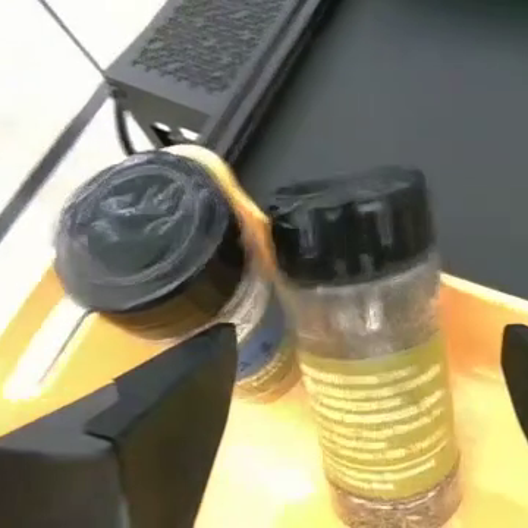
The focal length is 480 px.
If the wrist rolled 180 degrees so the camera is upside down, would the dark-lidded jar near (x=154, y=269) show up to the right or left of the dark glossy lid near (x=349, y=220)? Answer: Right
If someone named the wrong side of the dark glossy lid for the dark-lidded jar from the camera's view, which side would a correction say: left or right? Answer: Left
